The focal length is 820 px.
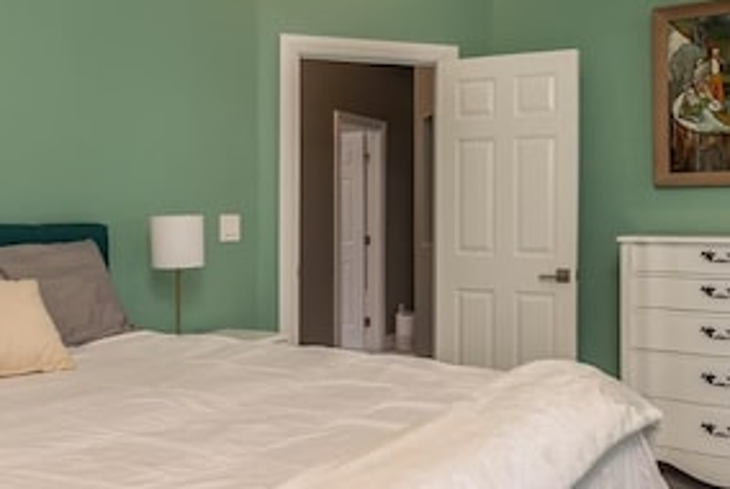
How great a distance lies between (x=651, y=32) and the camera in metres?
3.82

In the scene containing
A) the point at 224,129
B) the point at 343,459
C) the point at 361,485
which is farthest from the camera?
the point at 224,129

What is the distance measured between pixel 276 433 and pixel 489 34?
3.13 meters

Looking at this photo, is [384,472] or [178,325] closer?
[384,472]

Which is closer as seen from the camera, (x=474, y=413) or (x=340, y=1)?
(x=474, y=413)

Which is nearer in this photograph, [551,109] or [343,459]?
[343,459]

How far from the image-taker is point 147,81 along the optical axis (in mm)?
3128

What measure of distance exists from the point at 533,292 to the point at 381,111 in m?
3.68

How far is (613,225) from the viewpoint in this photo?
3930mm

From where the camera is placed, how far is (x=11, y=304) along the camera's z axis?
2.17 m

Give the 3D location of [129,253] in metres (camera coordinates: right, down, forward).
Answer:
(-0.86, 0.03, 3.11)

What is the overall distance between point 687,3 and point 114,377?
3063mm

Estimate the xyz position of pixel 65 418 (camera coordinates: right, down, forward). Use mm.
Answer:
(-581, 338, 1672)

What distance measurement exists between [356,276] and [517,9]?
3.33 meters

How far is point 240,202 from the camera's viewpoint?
3.54 metres

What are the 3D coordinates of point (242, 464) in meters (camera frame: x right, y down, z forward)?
(-0.19, 0.35, 1.34)

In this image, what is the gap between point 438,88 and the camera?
3.98 meters

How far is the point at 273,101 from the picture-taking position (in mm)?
3624

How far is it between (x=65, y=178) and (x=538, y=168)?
201 centimetres

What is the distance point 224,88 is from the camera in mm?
3441

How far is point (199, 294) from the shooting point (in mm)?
3382

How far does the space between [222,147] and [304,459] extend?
2.26 metres

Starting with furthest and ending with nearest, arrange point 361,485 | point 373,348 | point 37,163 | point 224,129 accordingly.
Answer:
point 373,348 > point 224,129 > point 37,163 > point 361,485
